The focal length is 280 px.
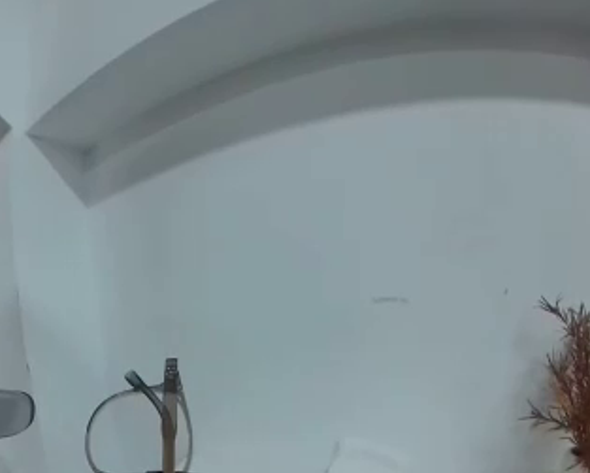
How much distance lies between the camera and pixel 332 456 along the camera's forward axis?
0.388 metres

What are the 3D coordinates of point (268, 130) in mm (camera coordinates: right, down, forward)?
(-36, -175, 499)

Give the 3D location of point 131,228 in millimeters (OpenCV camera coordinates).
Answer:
(-319, -32, 520)

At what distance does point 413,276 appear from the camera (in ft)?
1.397

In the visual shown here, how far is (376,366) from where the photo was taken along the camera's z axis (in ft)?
1.345

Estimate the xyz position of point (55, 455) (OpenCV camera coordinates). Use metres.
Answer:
(-0.423, 0.396, 0.290)

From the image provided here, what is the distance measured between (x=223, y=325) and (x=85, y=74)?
19.93 inches

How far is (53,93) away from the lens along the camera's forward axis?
42.4cm

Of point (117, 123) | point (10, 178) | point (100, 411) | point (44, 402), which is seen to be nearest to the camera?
point (44, 402)

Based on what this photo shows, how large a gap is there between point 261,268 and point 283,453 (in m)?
0.316

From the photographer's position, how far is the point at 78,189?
1.786 ft

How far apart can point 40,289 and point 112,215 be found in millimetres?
220

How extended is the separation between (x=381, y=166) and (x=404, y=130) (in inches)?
2.65

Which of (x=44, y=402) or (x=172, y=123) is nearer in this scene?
(x=44, y=402)

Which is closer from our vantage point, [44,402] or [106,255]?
[44,402]

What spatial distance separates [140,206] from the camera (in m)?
0.524

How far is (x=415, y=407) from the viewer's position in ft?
1.277

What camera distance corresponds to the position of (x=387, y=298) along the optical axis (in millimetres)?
426

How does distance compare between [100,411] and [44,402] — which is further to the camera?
[100,411]

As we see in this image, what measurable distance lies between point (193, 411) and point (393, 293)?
0.398 meters

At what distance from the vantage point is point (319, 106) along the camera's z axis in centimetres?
49.0

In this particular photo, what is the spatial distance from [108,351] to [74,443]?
0.221 metres

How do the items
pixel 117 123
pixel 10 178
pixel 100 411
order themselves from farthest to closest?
pixel 117 123, pixel 100 411, pixel 10 178
